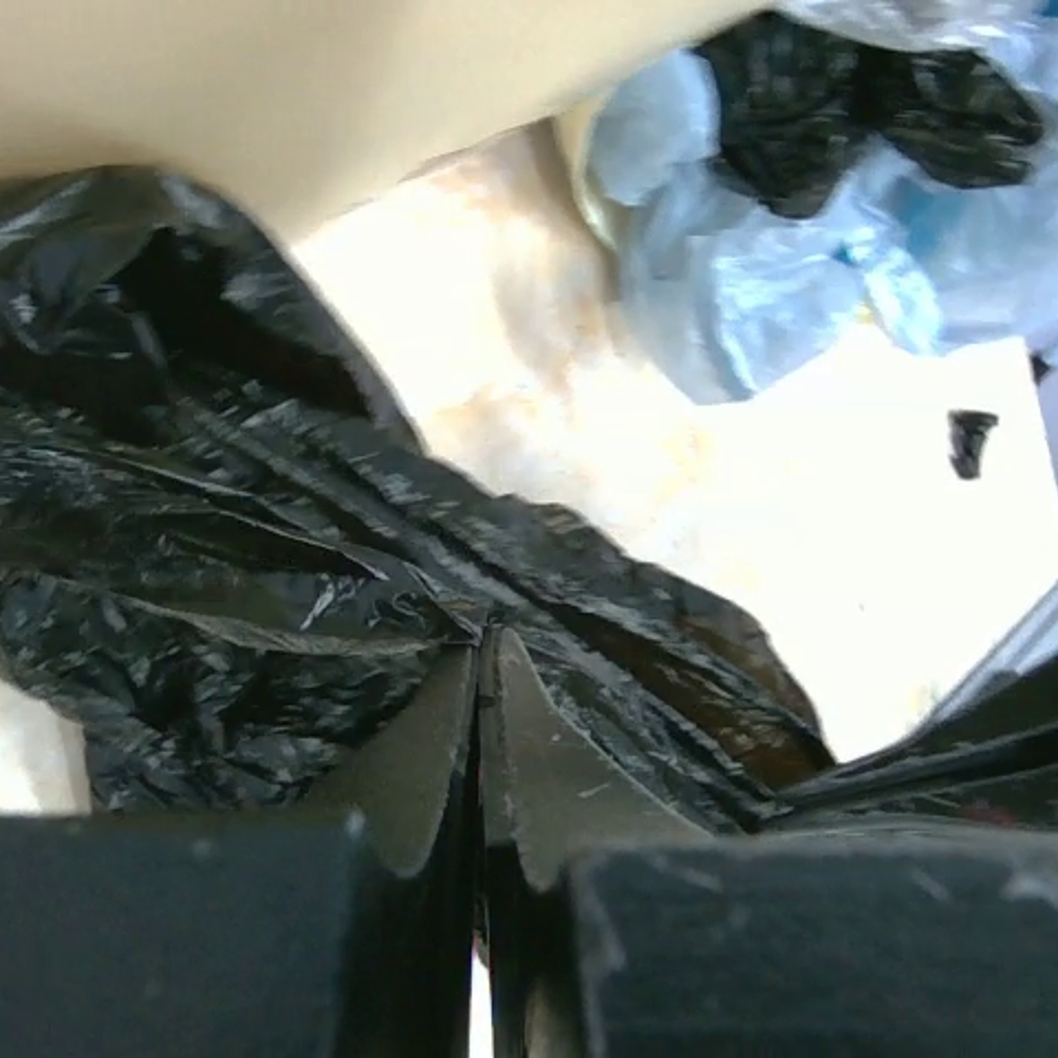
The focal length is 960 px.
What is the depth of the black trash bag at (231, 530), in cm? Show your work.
True size ~ 10.4 cm
Edges: (80, 722), (366, 361)
Size in the image = sqrt((366 - 80)**2 + (722 - 361)**2) = 461 px
Distance from the camera = focal length * true size / size in the image = 960 * 10.4 / 461 = 21.7 cm
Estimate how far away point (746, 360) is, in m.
0.334
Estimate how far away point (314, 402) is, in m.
0.213
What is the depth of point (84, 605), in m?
0.201
